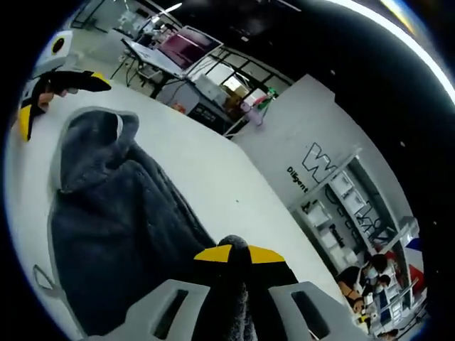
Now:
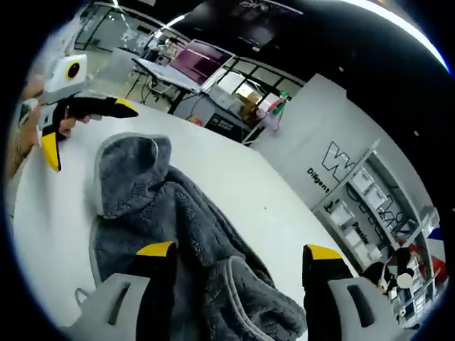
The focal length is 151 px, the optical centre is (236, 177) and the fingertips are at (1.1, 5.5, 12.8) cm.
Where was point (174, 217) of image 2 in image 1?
[130, 196]
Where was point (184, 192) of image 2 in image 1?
[144, 172]
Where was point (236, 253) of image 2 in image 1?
[196, 243]
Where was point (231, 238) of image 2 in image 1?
[192, 227]
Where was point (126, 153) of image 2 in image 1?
[91, 127]
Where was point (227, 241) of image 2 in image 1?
[188, 230]
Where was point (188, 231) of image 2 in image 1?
[145, 214]
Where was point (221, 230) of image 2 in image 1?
[182, 218]
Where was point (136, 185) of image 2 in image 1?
[95, 160]
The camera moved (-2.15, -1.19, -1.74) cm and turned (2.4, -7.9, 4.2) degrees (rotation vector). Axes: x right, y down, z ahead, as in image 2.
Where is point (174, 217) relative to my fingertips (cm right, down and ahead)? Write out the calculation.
Match in image 1: (130, 196)
Lens distortion: too large to triangulate
Depth by eye: about 17.1 cm
Right of the camera: about -7.7 cm
Down from the camera: about 4.8 cm
From the fingertips = (right, down, depth) - fingertips = (-7.7, 4.8, 17.1) - (1.1, 5.5, 12.8) = (-8.8, -0.7, 4.3) cm
Is that point where the fingertips would close? no
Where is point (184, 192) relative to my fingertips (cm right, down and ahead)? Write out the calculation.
Match in image 1: (144, 172)
Lens distortion: too large to triangulate
Depth by eye: about 19.4 cm
Right of the camera: about -7.0 cm
Down from the camera: about 1.9 cm
From the fingertips = (right, down, depth) - fingertips = (-7.0, 1.9, 19.4) - (1.1, 5.5, 12.8) = (-8.1, -3.6, 6.6) cm
Is that point where the fingertips would close? no
